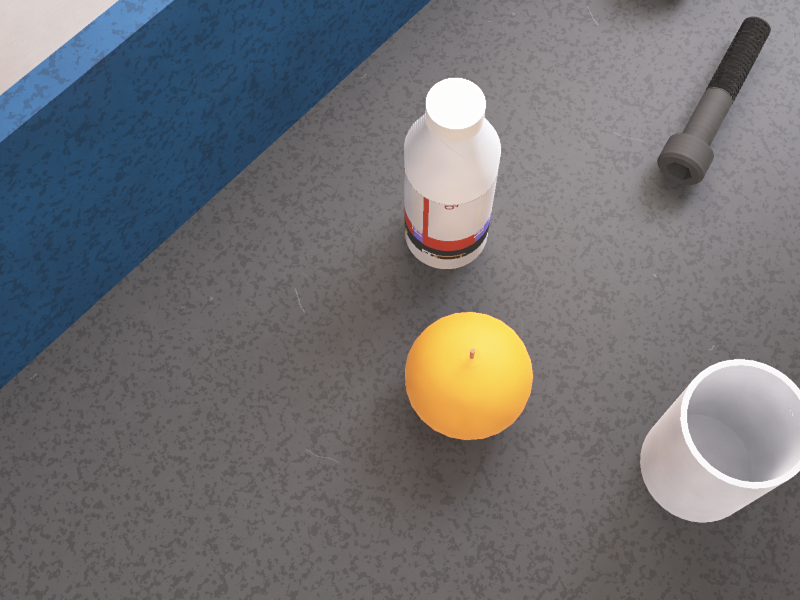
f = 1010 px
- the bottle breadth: 0.050m
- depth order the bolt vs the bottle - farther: the bolt
